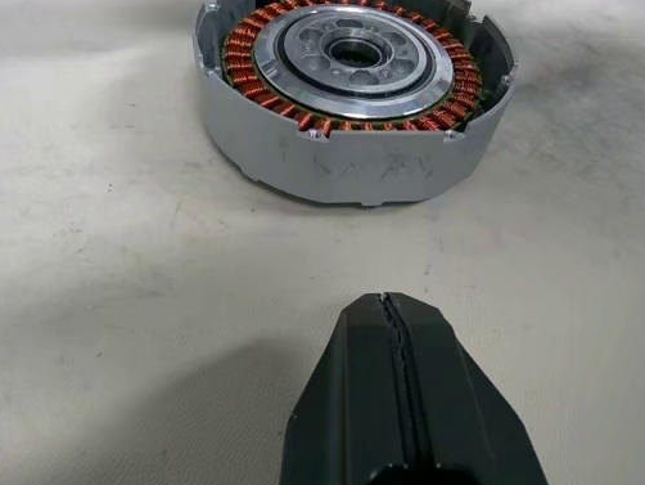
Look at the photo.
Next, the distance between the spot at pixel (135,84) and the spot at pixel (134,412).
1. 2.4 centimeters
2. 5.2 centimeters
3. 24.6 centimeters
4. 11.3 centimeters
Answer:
4.
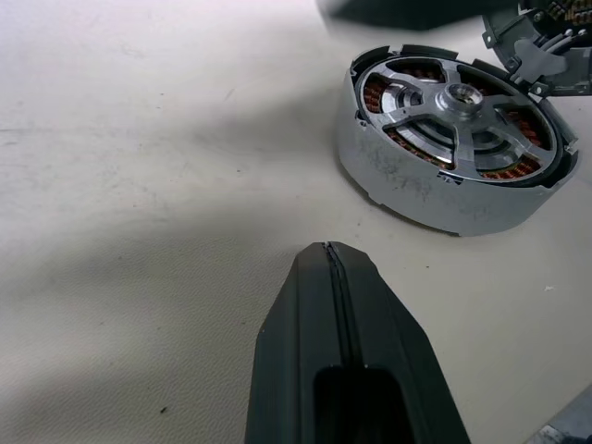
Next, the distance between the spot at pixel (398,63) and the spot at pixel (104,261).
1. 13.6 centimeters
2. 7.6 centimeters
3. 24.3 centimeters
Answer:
1.
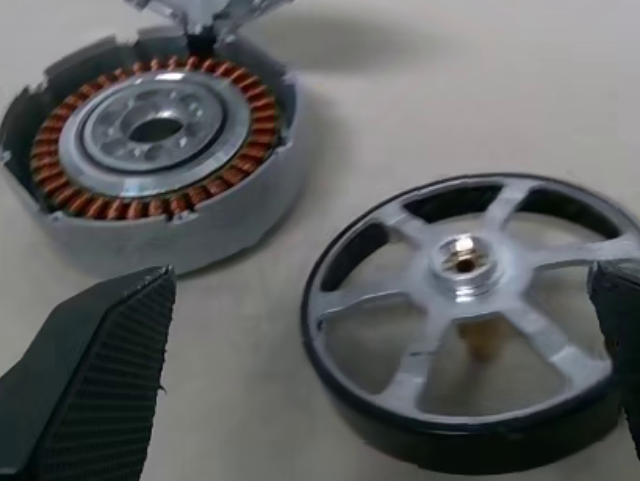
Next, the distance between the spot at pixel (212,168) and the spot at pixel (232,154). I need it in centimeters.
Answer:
0.8 centimeters.
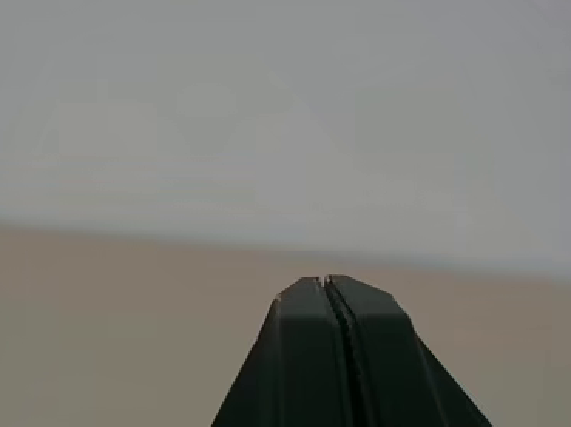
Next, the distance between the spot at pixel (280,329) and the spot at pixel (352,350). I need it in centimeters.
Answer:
0.9 centimeters.
